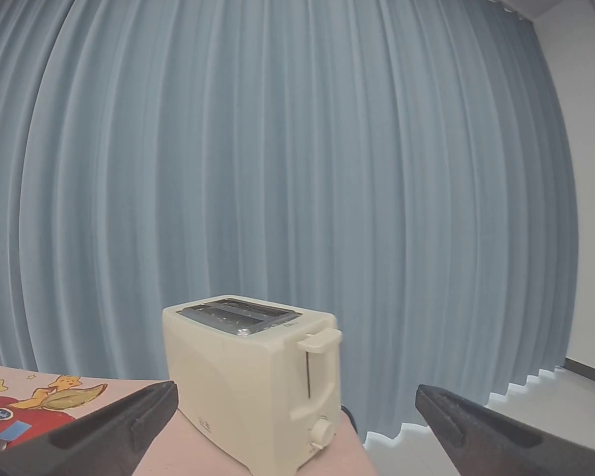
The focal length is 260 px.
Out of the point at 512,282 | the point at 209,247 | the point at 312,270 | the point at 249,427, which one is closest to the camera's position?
the point at 249,427

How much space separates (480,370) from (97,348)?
1.849 metres

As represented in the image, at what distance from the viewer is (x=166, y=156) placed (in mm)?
858

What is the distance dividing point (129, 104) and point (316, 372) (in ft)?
3.663

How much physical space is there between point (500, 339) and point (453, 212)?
0.777 metres

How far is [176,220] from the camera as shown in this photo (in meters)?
0.862

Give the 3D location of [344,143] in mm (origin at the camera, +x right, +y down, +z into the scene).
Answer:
(182, -368, 959)

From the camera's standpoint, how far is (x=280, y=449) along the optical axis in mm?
190

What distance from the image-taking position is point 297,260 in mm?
961

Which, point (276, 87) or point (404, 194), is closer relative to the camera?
point (276, 87)

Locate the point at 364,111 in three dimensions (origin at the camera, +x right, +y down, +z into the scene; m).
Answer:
(0.263, -0.511, 0.959)

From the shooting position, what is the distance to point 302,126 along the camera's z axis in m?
0.943

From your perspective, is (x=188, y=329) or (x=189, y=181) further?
(x=189, y=181)

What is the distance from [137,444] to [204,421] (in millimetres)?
246

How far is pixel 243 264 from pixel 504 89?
1717mm

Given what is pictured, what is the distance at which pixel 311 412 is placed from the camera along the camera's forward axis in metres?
0.220

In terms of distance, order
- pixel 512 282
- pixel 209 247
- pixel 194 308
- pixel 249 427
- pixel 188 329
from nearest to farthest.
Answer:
pixel 249 427, pixel 188 329, pixel 194 308, pixel 209 247, pixel 512 282

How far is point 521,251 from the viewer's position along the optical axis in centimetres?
110.5

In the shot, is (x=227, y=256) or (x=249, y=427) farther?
(x=227, y=256)

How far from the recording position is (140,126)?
2.760 ft

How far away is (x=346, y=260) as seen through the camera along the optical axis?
965 mm

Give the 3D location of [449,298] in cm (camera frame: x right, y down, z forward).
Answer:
(69.8, 26.8, 104.1)

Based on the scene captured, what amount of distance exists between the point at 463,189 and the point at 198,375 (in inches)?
49.15
